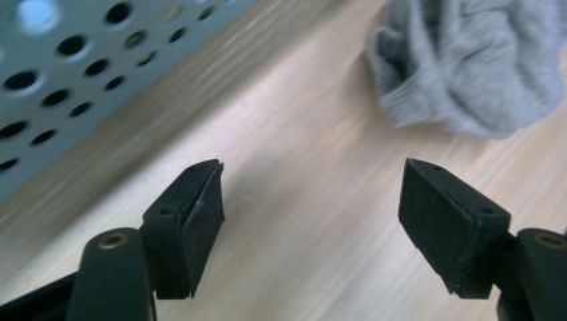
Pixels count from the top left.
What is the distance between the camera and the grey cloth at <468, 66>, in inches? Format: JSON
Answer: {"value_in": 5}
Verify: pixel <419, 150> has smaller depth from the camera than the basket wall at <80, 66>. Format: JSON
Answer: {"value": false}
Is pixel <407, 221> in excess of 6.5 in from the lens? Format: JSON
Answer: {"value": false}
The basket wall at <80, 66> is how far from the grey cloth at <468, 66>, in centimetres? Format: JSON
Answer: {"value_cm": 14}
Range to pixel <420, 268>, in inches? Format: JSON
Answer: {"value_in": 6}
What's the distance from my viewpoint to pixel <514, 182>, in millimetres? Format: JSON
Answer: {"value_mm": 168}
